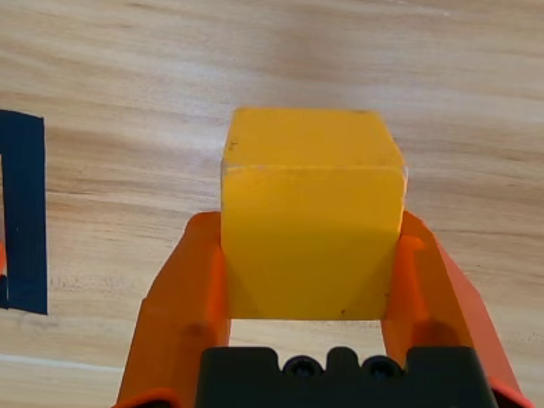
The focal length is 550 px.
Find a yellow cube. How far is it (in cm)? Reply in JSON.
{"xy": [312, 176], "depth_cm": 11.7}
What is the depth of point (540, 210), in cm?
25.3
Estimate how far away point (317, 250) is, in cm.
12.5
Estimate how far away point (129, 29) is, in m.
0.227
